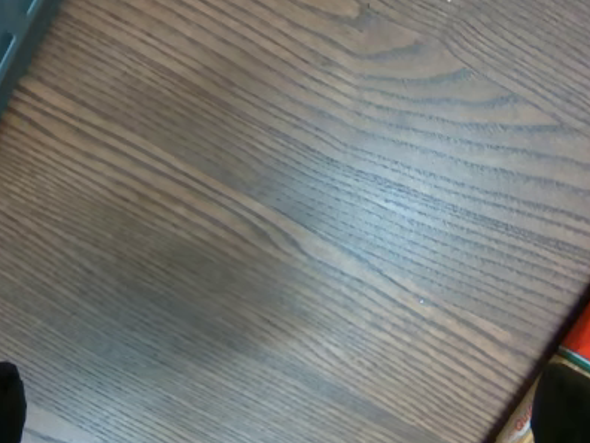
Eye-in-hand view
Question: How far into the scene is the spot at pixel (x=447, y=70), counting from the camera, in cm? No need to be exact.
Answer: Roughly 27 cm

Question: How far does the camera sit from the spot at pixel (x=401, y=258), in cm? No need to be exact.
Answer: Roughly 28 cm

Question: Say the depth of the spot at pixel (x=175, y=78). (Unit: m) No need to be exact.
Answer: Roughly 0.26 m

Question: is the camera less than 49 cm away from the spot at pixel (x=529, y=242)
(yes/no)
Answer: Yes

